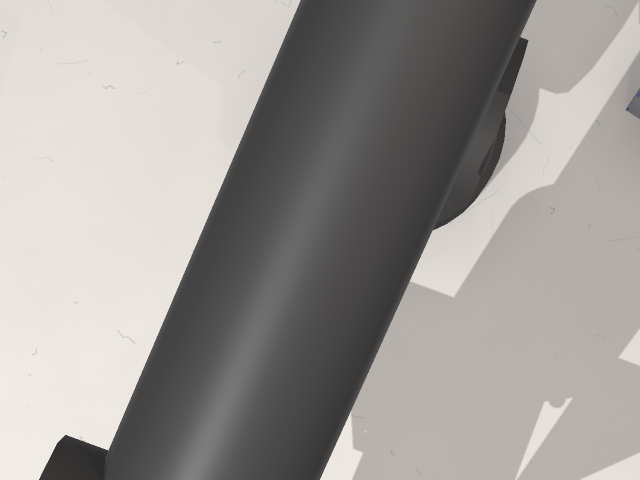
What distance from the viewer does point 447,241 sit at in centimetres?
124.8

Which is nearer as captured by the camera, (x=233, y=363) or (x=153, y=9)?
(x=233, y=363)

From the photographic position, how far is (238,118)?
1252 mm

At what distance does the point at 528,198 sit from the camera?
49.28 inches

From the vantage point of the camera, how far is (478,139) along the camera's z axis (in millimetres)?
1111

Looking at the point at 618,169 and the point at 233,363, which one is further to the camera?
the point at 618,169

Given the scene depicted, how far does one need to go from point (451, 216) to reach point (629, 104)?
0.11 metres

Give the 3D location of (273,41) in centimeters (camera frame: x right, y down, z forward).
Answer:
(-2.3, -9.7, 125.8)

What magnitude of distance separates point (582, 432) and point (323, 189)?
537 millimetres

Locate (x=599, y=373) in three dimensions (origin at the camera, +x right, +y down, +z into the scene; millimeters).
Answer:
(135, 64, 1242)

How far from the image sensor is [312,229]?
2.394 ft

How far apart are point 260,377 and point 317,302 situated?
28mm

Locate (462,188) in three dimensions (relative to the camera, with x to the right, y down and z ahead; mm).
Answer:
(62, -22, 1126)

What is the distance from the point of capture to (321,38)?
724 millimetres

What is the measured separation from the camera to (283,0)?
4.137 ft

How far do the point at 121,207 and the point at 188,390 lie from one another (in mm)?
503

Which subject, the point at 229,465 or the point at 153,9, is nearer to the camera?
the point at 229,465

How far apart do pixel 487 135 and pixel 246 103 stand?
0.591 feet

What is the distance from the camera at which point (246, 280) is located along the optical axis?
0.74m

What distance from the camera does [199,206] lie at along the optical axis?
1246 millimetres

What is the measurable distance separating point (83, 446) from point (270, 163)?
119 millimetres
